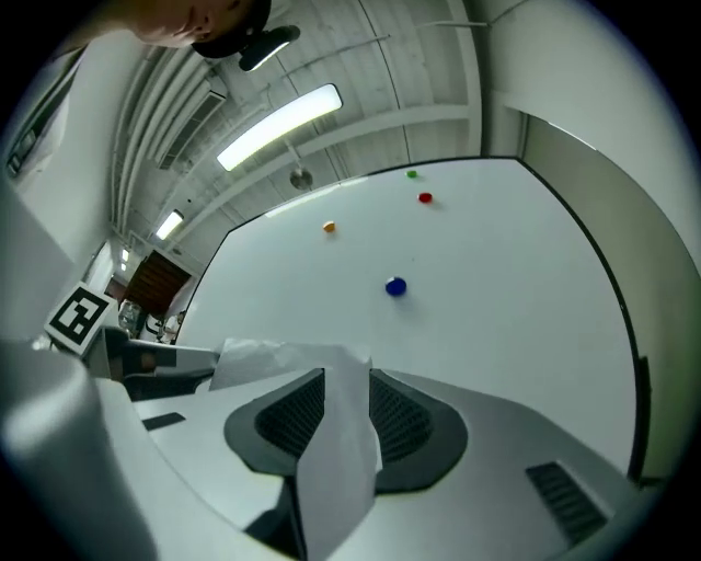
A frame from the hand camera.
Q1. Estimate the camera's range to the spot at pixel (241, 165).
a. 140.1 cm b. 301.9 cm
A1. a.

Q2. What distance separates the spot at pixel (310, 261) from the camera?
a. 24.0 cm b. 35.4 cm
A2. b.

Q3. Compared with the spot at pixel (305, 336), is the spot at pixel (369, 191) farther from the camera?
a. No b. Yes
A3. b.

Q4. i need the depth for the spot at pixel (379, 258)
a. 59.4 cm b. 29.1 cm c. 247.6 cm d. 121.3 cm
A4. b.

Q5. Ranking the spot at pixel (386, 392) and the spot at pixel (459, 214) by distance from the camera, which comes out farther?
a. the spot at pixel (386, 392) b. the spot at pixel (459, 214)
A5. b.

